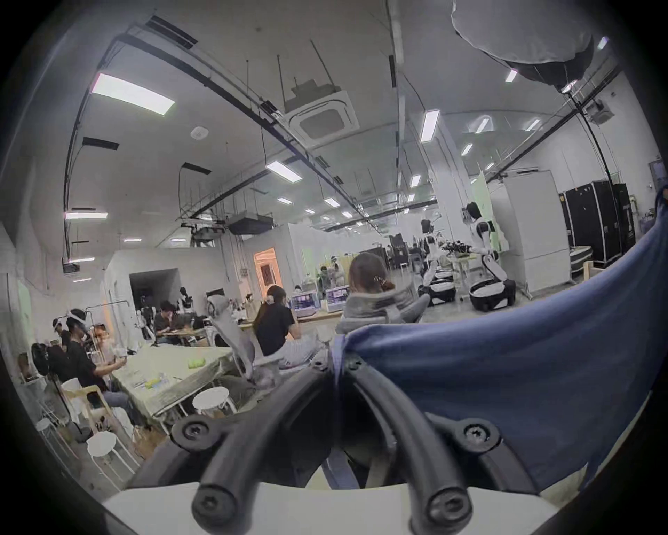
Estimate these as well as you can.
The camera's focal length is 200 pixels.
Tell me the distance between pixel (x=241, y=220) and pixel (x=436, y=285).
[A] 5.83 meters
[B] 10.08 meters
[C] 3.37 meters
[A]
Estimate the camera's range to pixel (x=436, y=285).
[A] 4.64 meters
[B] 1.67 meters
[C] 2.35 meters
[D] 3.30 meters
[D]
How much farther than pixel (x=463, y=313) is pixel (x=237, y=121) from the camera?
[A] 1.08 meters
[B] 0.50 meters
[A]
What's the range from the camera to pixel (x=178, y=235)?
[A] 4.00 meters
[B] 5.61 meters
[B]
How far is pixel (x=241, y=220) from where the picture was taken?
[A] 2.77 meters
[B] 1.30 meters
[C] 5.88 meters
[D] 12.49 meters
[C]
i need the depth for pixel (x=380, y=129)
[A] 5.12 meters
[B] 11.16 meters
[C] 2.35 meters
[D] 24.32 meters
[A]
